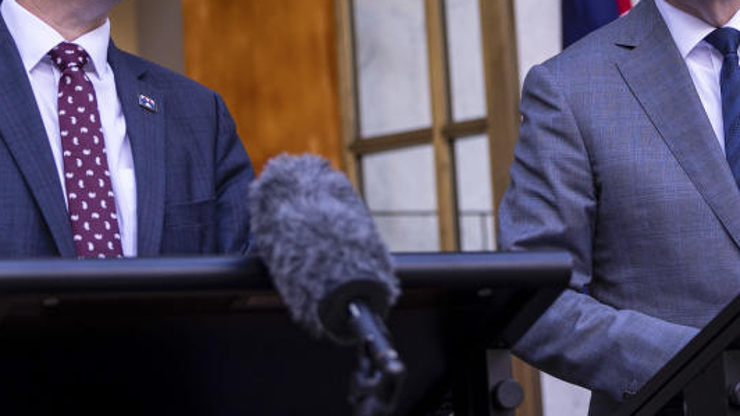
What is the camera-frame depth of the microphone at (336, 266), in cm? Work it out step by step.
Edges: (271, 160), (397, 379)
Actual size parallel to the image plane ≈ 25.5 cm
Size in pixels = √((397 - 271)² + (379 - 160)²) = 253 px
Focal length ≈ 3500 px
Distance from the camera = focal length × actual size / size in pixels = 3500 × 25.5 / 253 = 352.8 cm
